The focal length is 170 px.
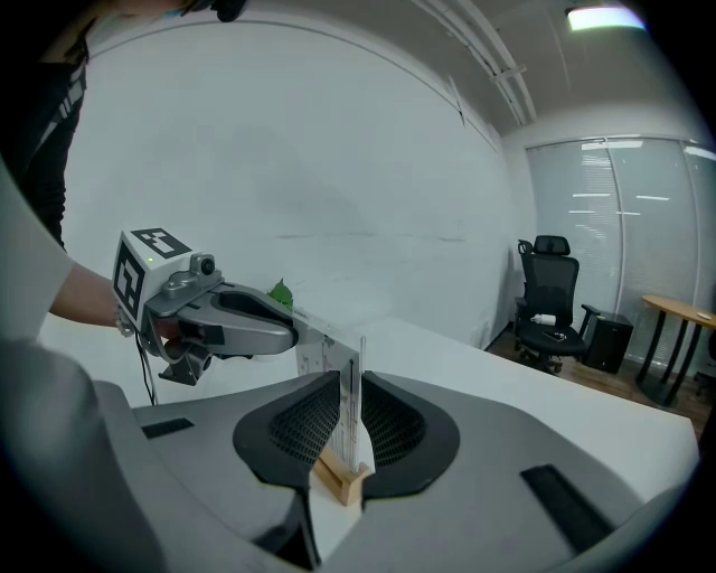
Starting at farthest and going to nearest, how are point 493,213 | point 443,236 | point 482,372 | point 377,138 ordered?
point 493,213 > point 443,236 > point 377,138 > point 482,372

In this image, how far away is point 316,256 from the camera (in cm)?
49.2

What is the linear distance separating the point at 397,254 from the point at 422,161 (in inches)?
19.19

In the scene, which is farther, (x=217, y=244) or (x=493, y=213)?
(x=493, y=213)

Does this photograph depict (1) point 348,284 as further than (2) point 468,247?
No

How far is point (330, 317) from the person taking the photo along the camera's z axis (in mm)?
535

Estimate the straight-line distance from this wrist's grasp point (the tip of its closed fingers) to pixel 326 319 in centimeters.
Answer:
43.5

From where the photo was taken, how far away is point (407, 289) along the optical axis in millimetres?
693

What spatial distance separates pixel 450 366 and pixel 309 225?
0.528 m

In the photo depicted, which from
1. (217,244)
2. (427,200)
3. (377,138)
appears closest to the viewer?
(217,244)

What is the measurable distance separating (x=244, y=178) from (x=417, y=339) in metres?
0.677

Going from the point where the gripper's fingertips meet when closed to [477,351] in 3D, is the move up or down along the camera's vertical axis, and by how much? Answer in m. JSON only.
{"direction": "down", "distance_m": 0.127}

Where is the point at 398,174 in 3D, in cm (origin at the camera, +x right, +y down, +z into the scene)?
(17.1, -45.1, 60.6)

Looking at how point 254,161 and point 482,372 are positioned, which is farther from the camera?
point 254,161

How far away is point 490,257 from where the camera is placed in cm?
116.4

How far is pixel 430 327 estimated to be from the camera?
31.91 inches

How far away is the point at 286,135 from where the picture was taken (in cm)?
39.1

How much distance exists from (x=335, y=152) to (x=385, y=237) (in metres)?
0.343

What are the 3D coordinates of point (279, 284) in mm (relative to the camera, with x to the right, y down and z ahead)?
(-213, 0, 441)

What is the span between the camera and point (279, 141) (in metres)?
0.385

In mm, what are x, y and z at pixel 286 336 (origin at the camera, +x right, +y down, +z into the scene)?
(-65, 48, 149)

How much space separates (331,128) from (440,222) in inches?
24.74

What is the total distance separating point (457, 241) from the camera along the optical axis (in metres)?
0.856

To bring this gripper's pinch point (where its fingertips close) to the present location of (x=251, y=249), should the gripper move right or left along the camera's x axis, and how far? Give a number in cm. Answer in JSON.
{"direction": "left", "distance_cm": 27.3}

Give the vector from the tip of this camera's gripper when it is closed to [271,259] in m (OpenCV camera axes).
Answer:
(-0.226, -0.124, 0.324)

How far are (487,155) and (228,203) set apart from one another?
6.326 ft

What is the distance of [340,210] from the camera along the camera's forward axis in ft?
1.674
